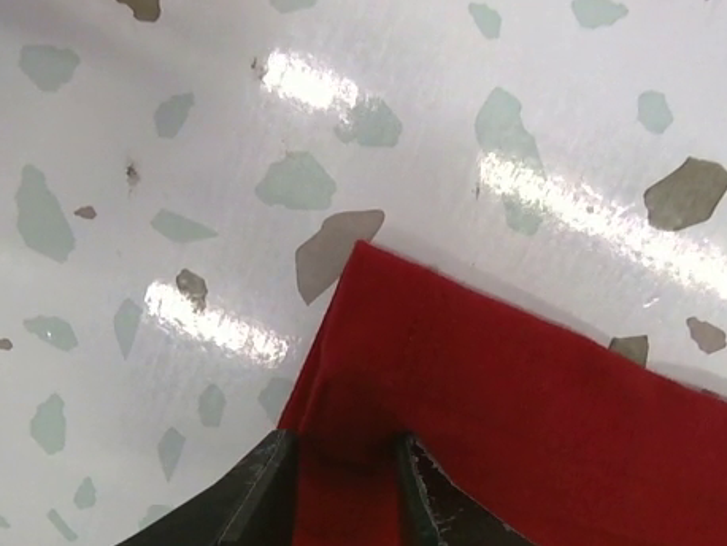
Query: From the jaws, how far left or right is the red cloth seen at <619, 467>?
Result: right: 6.8cm
